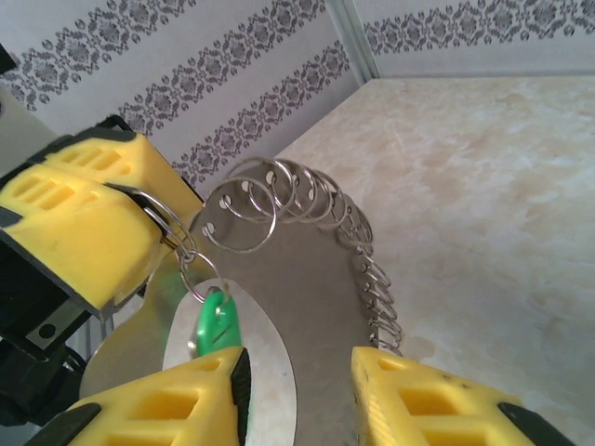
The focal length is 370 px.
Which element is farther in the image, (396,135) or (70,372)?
(396,135)

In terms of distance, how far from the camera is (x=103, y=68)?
0.613 m

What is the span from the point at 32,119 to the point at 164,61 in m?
0.573

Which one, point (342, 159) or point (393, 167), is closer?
point (393, 167)

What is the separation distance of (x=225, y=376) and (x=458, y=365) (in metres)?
0.269

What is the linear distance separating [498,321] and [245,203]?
26.9 cm

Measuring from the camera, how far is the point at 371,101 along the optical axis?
0.730m

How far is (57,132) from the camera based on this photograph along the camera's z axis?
609 millimetres

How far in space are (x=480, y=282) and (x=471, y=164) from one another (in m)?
0.182

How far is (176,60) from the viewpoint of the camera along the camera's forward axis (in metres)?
0.663

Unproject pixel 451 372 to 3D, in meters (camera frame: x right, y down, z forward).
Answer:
(0.121, 0.115, 0.287)

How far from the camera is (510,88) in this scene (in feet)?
1.738

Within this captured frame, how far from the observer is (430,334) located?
1.041ft

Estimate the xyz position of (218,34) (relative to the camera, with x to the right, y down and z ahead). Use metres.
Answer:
(-0.149, -0.363, 0.685)

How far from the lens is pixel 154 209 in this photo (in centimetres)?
10.0

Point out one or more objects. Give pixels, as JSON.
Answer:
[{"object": "grey metal plate", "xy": [306, 308]}, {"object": "green-headed key", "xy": [216, 321]}]

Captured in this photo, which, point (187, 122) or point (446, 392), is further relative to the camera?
point (187, 122)

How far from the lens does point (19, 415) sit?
372mm
